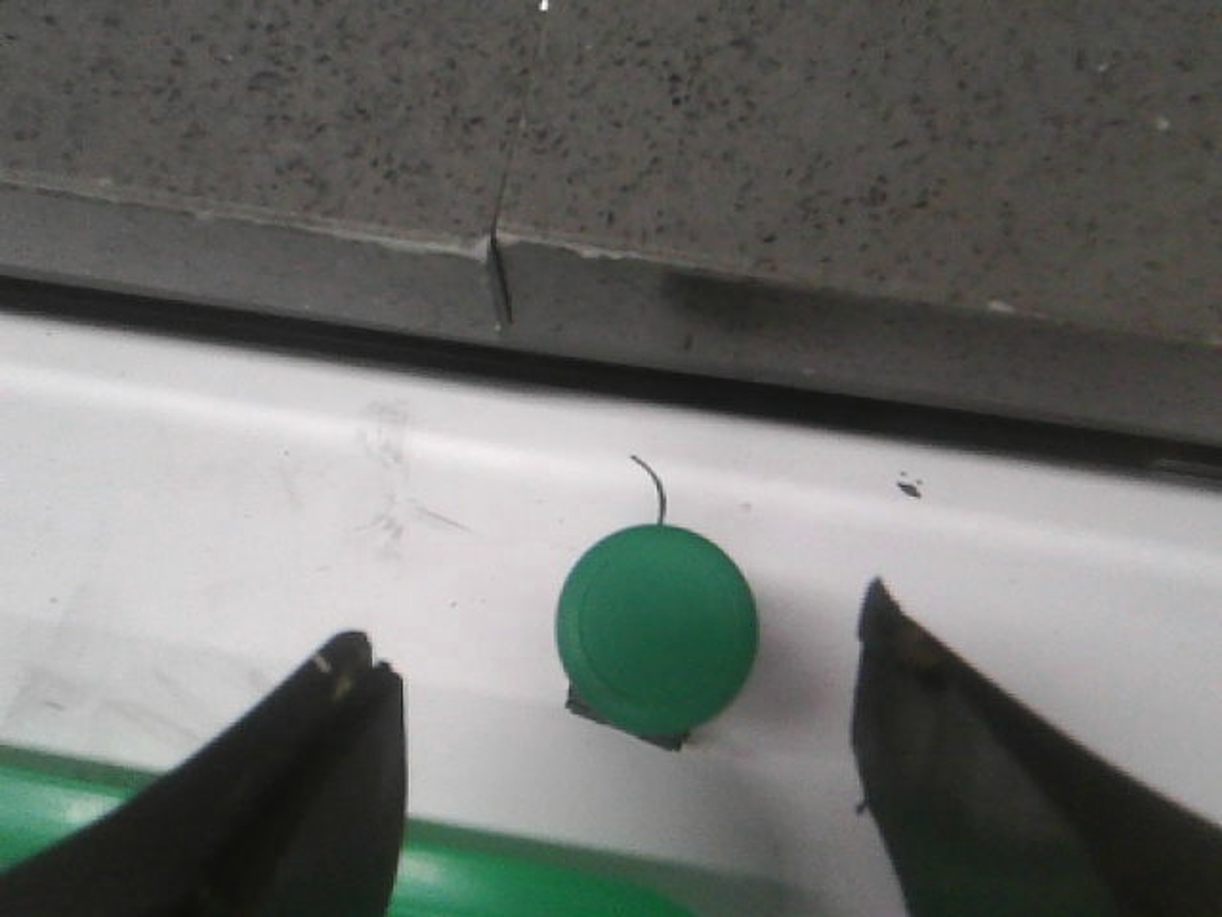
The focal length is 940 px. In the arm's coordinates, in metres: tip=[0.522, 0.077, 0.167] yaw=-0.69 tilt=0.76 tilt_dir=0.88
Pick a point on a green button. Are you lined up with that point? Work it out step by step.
Green button: at (655, 621)
Spot straight below the gripper: (630, 739)
Offset right in the image ≈ 0.006 m
Offset up in the image ≈ 0.021 m
Image right, in the arm's axes = (cos(yaw), sin(yaw)) = (cos(-0.69), sin(-0.69)) = (0.771, -0.637)
Image up, in the arm's axes = (-sin(yaw), cos(yaw)) = (0.637, 0.771)
Move = offset right × image right + offset up × image up = 0.006 × (0.771, -0.637) + 0.021 × (0.637, 0.771) = (0.018, 0.012) m
New position = tip + move = (0.522, 0.077) + (0.018, 0.012) = (0.540, 0.089) m
Length of the move = √(0.018² + 0.012²) = 0.022 m
Lined up (within 0.02 m)? 0.022 ≥ 0.02, so no
